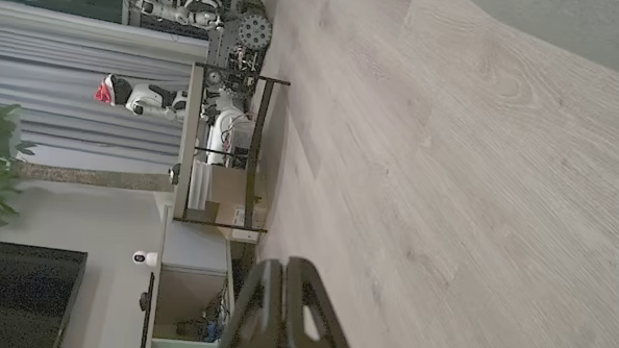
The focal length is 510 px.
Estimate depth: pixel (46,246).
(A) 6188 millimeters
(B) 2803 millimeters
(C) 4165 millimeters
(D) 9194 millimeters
B
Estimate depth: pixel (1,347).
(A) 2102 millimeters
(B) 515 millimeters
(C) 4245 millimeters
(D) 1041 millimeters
A
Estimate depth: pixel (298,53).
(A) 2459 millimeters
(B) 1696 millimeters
A
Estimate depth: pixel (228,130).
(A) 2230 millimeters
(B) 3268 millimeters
B
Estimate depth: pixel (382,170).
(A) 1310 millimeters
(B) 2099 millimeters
A
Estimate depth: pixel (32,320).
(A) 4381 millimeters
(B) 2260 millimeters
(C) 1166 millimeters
B
